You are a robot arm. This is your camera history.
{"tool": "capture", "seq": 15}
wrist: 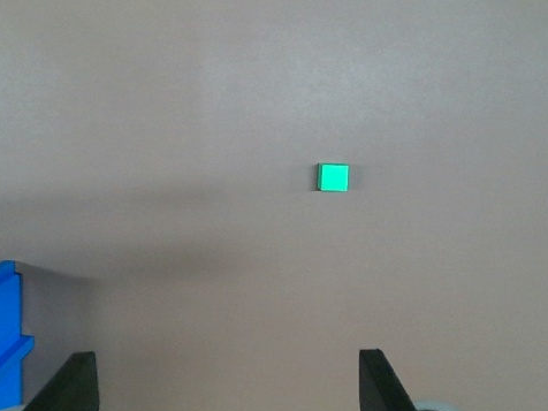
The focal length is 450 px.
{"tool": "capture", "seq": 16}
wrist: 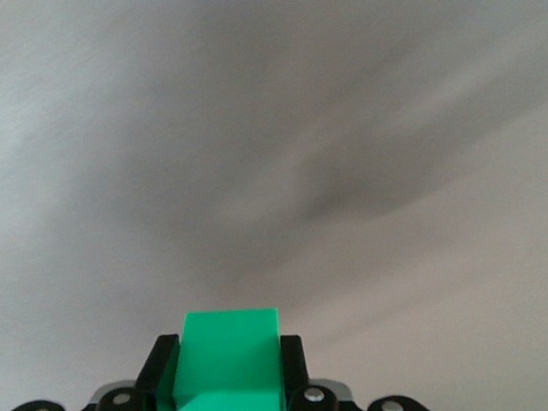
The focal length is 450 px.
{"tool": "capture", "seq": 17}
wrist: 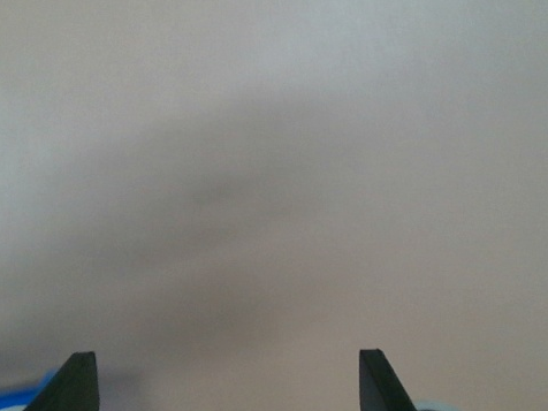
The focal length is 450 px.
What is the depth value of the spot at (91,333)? Looks like 63.6 cm.
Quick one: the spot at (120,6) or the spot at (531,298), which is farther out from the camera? The spot at (531,298).
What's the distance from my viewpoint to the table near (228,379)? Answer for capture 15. 68.8 cm.
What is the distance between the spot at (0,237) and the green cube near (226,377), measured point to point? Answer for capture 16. ~17.1 cm
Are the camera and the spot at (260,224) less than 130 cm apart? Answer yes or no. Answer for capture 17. Yes.
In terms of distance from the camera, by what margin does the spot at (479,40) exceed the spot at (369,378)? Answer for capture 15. The gap is 47.3 cm.
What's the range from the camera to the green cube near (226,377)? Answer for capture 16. I'd estimate 14.8 cm.
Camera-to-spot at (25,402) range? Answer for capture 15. I'd estimate 68.3 cm.
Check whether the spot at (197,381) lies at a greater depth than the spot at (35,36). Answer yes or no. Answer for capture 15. Yes.
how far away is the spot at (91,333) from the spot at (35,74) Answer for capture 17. It comes to 36.3 cm.
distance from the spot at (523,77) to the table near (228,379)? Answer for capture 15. Close to 61.2 cm.
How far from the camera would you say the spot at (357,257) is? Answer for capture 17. Approximately 59.2 cm.
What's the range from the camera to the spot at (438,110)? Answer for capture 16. Maybe 18.7 cm.
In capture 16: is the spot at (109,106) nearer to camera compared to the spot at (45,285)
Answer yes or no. Yes.
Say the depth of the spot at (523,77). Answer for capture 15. It's roughly 62.1 cm from the lens.
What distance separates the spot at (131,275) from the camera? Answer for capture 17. 60.8 cm.
